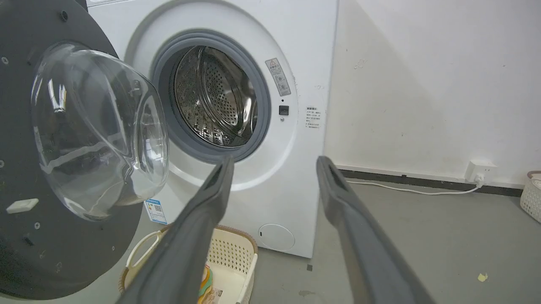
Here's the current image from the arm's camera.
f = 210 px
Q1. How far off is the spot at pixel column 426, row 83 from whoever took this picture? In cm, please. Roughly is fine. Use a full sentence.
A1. The distance from the camera to the spot at pixel column 426, row 83 is 81 centimeters.

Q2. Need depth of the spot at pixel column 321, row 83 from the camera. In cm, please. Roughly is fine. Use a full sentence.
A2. Along the camera's viewing axis, the spot at pixel column 321, row 83 is 41 centimeters out.

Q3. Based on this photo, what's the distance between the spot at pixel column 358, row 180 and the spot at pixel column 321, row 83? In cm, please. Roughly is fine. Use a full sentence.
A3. The 3D distance between the spot at pixel column 358, row 180 and the spot at pixel column 321, row 83 comes to 79 centimeters.

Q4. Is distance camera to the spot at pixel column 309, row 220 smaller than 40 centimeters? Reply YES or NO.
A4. NO

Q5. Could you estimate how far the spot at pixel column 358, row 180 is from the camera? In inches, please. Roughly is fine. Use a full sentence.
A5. From the lens, the spot at pixel column 358, row 180 is about 42 inches away.

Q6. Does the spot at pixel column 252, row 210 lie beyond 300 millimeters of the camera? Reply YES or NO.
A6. YES

